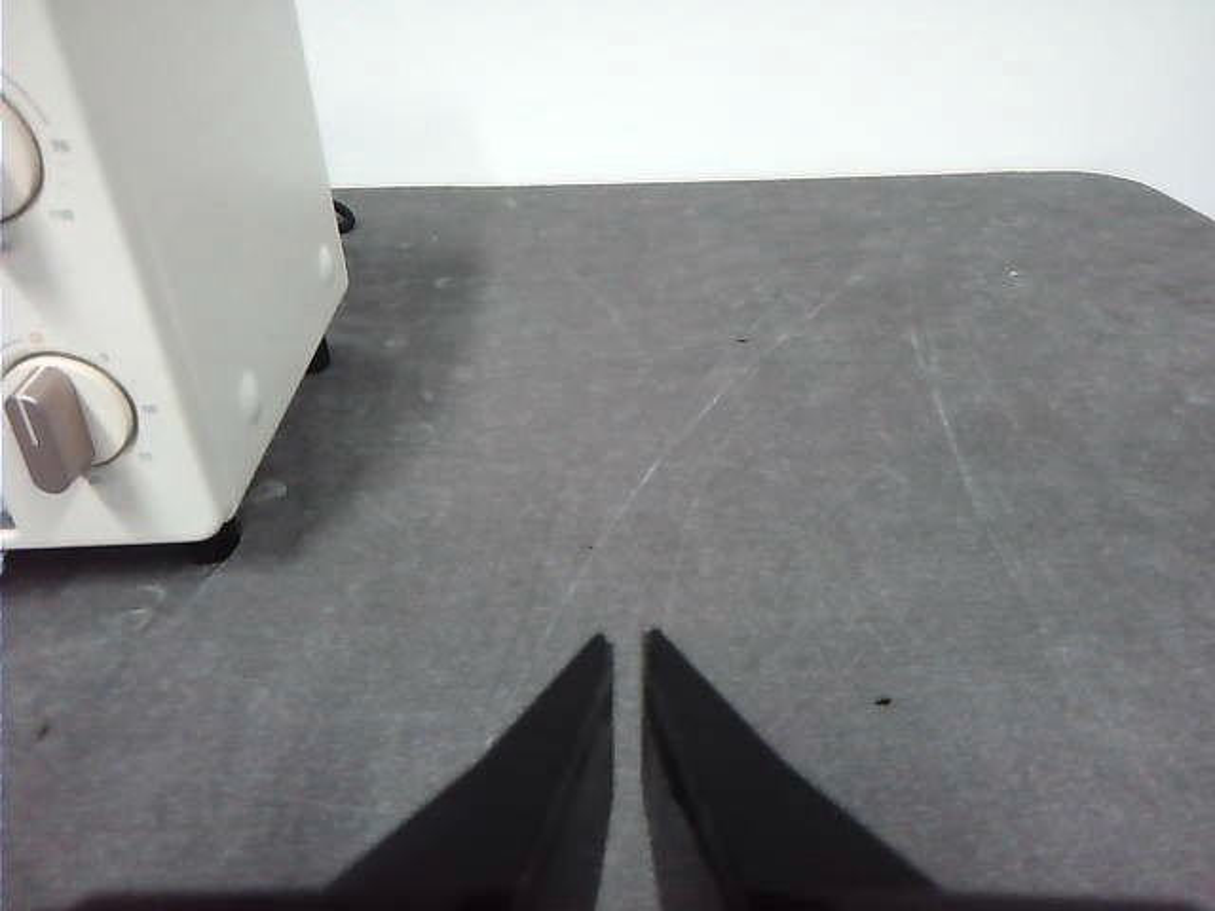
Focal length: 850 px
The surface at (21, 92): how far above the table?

6.5 in

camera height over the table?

8.2 in

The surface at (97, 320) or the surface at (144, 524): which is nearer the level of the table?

the surface at (144, 524)

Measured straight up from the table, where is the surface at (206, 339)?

3.4 in

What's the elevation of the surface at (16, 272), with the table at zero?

4.8 in

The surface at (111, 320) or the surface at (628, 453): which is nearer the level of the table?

the surface at (628, 453)

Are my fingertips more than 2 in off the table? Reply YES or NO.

YES

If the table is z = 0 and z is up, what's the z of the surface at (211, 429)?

2.5 in

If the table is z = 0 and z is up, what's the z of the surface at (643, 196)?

0.0 in

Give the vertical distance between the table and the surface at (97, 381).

3.5 in

